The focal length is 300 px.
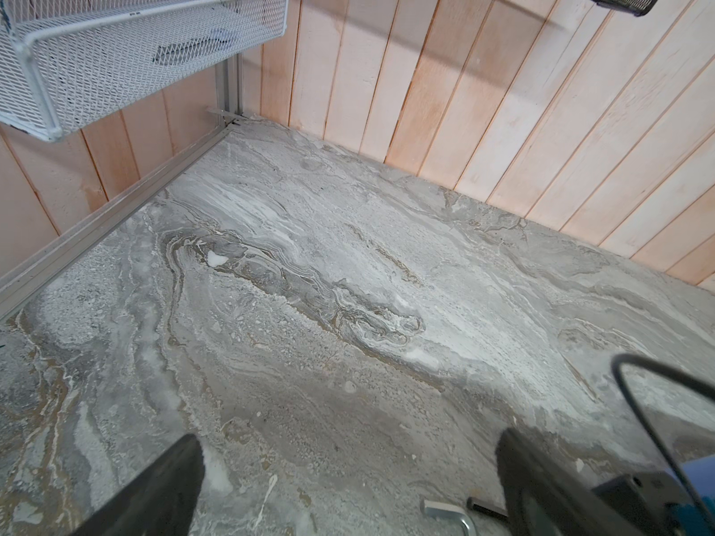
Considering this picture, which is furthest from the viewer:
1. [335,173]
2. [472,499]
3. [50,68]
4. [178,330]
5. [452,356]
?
[335,173]

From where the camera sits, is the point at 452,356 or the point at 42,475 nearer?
the point at 42,475

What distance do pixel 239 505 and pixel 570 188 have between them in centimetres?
62.0

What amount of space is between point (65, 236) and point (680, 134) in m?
0.824

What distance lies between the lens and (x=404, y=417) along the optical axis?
0.841 feet

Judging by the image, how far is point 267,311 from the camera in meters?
0.286

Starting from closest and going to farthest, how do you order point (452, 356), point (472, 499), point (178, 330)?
1. point (472, 499)
2. point (178, 330)
3. point (452, 356)

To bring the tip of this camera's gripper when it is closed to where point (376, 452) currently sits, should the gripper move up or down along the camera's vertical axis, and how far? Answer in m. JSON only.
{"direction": "down", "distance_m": 0.082}

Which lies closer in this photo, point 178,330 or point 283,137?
point 178,330

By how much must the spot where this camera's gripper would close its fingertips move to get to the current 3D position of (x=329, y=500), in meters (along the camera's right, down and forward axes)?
(-0.017, 0.098, 0.113)

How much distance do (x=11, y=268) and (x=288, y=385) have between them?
0.305m

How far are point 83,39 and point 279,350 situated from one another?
0.226 metres

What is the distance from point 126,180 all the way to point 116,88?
10.10 inches

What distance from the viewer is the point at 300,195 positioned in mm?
412

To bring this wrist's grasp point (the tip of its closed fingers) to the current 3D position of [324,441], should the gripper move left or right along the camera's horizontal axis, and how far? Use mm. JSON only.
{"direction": "left", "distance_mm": 23}

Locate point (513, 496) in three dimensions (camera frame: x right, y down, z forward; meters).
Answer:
(0.044, 0.061, 0.085)

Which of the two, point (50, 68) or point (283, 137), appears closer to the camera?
point (50, 68)

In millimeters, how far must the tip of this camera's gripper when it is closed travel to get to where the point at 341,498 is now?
152

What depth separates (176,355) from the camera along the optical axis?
0.239 meters

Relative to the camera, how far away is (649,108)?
447 millimetres

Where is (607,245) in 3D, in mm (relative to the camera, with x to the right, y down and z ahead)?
(464, -38, 575)

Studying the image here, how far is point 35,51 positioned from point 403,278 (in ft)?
1.057

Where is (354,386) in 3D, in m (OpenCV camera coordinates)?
(-0.003, 0.098, 0.262)

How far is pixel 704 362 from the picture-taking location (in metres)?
0.415

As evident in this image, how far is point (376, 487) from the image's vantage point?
0.716 ft

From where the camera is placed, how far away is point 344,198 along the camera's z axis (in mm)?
434

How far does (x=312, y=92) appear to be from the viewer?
0.521 meters
